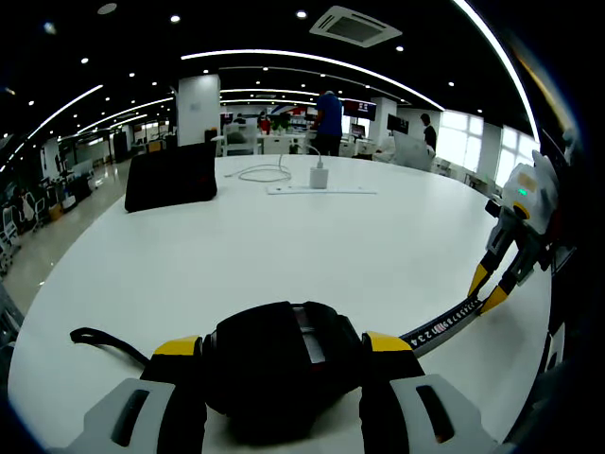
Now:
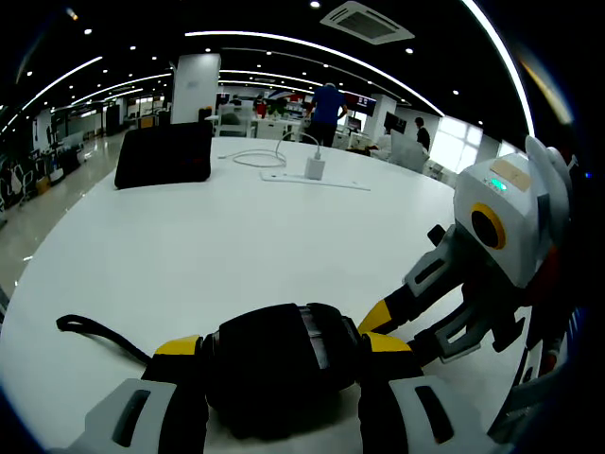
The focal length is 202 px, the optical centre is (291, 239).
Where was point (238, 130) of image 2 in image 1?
[245, 149]
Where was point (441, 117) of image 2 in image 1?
[442, 112]
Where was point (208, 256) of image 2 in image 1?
[215, 270]
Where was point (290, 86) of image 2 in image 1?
[291, 100]
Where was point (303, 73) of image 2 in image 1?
[302, 85]
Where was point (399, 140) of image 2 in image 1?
[403, 141]
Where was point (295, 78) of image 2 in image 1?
[295, 91]
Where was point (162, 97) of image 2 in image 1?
[167, 122]
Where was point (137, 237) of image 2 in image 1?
[147, 256]
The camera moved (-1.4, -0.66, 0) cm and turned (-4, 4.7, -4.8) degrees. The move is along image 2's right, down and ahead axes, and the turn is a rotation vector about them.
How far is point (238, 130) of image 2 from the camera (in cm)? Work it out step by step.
Match in image 1: (245, 149)
Lens distortion: too large to triangulate
Depth ≈ 251.4 cm
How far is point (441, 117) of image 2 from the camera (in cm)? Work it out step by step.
Match in image 1: (442, 112)
Lens distortion: too large to triangulate
Depth ≈ 409.4 cm
